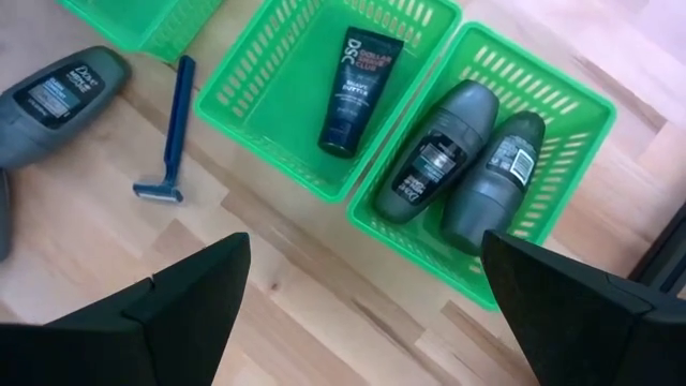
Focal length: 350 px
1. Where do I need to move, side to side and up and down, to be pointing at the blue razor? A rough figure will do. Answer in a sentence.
The sideways and vertical offset from the gripper's axis to the blue razor is 14 cm to the left and 1 cm up.
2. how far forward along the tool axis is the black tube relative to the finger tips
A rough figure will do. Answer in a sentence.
Along where the gripper points, the separation between its tips and the black tube is 18 cm.
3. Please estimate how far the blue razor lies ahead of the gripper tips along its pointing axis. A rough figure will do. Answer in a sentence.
To be level with the blue razor, the gripper must still advance 17 cm.
